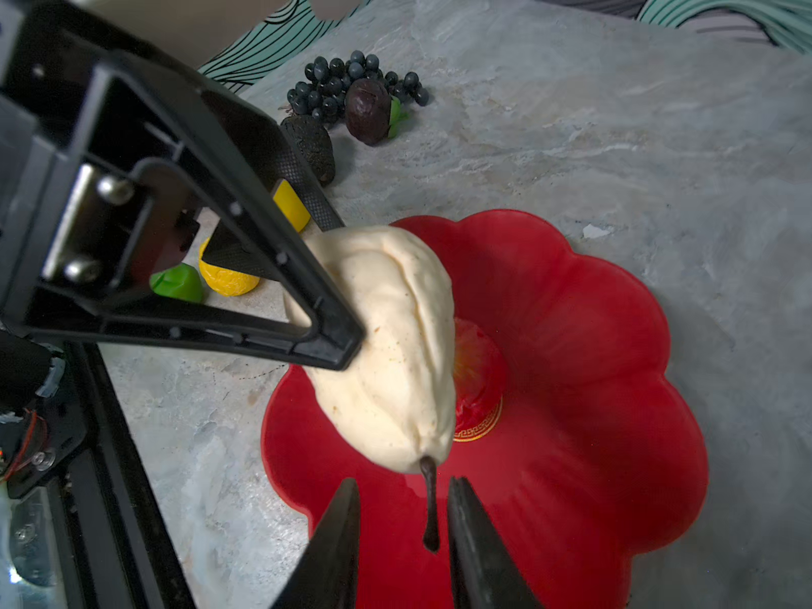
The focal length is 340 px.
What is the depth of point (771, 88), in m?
0.339
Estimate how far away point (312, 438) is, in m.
0.230
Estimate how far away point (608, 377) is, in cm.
21.6
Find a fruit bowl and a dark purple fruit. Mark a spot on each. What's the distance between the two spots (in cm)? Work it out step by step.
Fruit bowl: at (586, 470), depth ≈ 20.5 cm
Dark purple fruit: at (369, 100), depth ≈ 37.4 cm
Difference in the image plane ≈ 33.3 cm
Depth difference = 37.4 − 20.5 = 16.9 cm
Straight-line distance = √(difference in the image plane² + depth difference²) = √(33.3² + 16.9²) = 37.3 cm
